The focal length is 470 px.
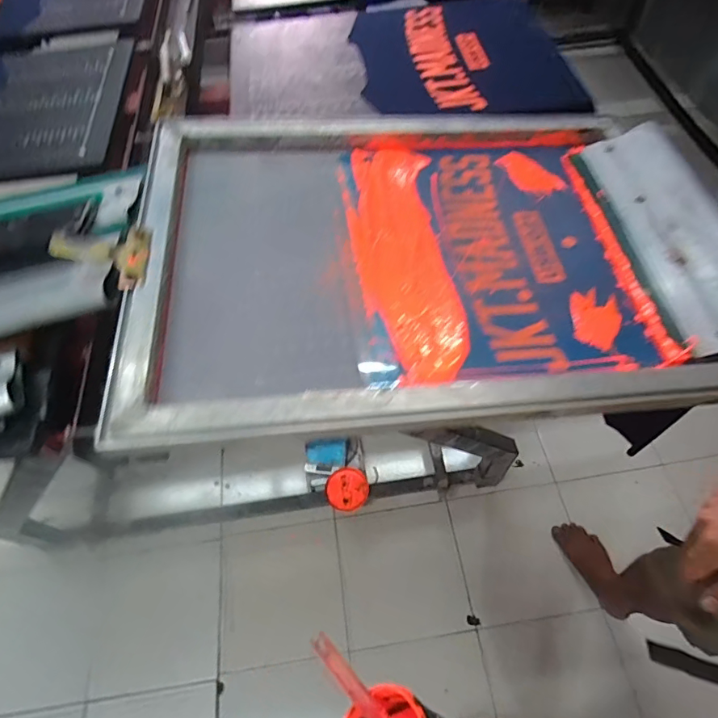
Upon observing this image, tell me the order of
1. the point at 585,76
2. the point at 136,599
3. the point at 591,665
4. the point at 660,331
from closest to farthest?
the point at 660,331 → the point at 591,665 → the point at 136,599 → the point at 585,76

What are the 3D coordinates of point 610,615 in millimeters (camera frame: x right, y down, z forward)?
(571, 581, 1070)

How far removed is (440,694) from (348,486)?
0.476 meters

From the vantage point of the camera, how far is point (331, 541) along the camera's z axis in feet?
3.925

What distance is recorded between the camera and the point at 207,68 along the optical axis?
2.997 feet

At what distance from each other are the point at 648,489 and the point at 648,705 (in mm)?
470

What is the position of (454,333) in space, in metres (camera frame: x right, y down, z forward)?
(0.101, -0.028, 0.498)

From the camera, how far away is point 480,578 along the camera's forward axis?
114.7cm

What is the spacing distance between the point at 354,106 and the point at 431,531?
0.966 metres

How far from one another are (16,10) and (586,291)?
4.265ft

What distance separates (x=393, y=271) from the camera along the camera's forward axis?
0.544m

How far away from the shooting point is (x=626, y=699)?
3.226 ft

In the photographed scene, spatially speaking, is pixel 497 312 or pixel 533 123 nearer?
pixel 497 312

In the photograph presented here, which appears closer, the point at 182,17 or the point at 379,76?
the point at 182,17

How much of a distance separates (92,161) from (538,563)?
49.39 inches

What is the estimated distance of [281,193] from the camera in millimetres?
644

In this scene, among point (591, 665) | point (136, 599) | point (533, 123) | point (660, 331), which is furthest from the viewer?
point (136, 599)

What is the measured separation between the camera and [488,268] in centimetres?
55.8

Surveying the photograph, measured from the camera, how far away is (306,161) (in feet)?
2.143

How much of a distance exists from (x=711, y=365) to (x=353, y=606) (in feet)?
3.047

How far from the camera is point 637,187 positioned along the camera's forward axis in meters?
0.579

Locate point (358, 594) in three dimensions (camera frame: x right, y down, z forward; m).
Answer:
(-0.001, 0.551, 1.117)

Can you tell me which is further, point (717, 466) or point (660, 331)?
point (717, 466)
